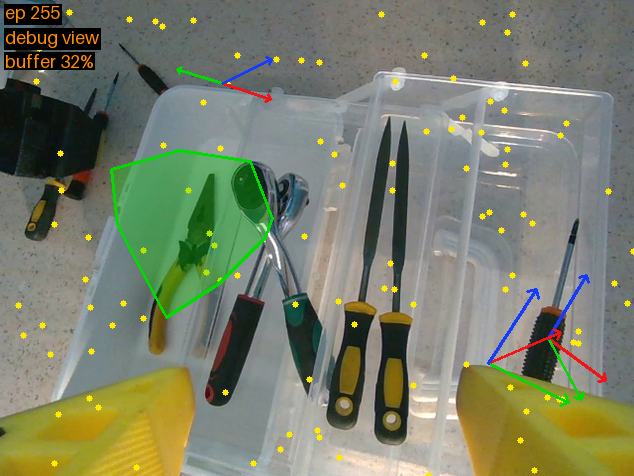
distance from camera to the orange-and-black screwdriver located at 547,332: 184mm
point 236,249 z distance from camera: 341mm
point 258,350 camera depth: 316mm
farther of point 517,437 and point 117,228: point 117,228
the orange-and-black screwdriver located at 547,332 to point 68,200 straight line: 418mm
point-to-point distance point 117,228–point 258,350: 143mm
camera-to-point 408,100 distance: 234mm
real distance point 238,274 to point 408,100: 195mm
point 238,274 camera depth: 335mm
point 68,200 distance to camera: 383mm
